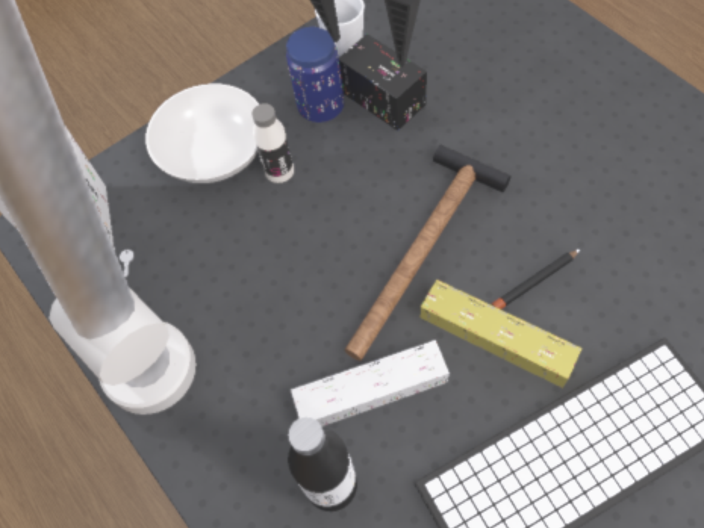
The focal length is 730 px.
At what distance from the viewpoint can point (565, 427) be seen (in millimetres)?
846

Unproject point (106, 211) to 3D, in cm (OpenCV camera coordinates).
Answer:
(-34.6, -7.5, 104.0)

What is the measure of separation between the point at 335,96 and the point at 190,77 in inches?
52.75

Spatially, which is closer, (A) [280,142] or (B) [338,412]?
(B) [338,412]

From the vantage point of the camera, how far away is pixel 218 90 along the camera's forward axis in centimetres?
108.9

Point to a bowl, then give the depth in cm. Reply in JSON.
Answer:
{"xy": [203, 133], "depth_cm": 110.1}

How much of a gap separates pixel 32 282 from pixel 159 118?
11.44 inches

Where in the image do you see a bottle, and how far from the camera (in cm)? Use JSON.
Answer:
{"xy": [321, 465], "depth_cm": 69.3}

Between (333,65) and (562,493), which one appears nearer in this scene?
(562,493)

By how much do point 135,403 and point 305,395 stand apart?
0.666ft

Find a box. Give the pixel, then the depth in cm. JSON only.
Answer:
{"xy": [371, 385], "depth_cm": 86.8}

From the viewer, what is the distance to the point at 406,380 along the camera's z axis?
0.867m

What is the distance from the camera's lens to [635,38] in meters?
2.209

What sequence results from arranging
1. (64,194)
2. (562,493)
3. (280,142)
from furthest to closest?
(280,142) > (562,493) > (64,194)

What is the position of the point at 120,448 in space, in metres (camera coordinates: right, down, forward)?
(-0.544, 0.433, 1.743)

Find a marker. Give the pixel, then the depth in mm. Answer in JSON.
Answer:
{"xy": [535, 280], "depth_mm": 939}

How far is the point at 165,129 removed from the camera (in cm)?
108.3

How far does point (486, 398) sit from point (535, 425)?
67 millimetres

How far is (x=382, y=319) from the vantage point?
0.922m

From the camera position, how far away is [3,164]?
1.764 feet

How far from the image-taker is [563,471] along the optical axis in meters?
0.823
